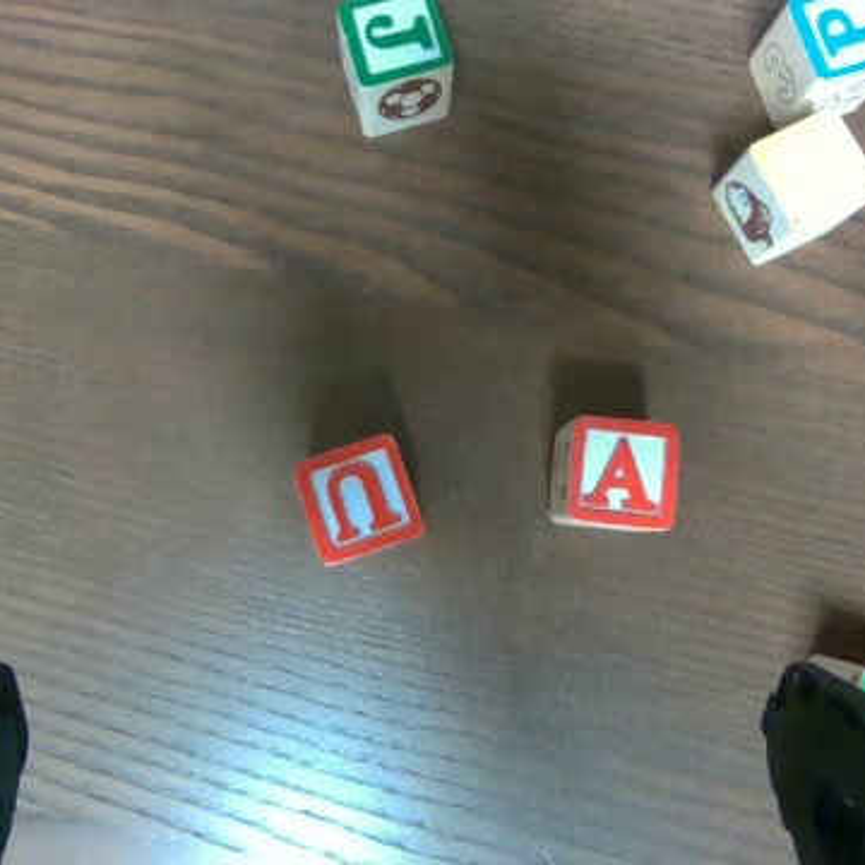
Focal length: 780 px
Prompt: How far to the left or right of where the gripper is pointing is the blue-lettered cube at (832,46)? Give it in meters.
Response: Right 0.134 m

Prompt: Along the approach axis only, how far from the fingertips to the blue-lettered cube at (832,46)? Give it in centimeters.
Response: 19.0 cm

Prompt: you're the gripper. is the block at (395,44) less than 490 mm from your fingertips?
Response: Yes

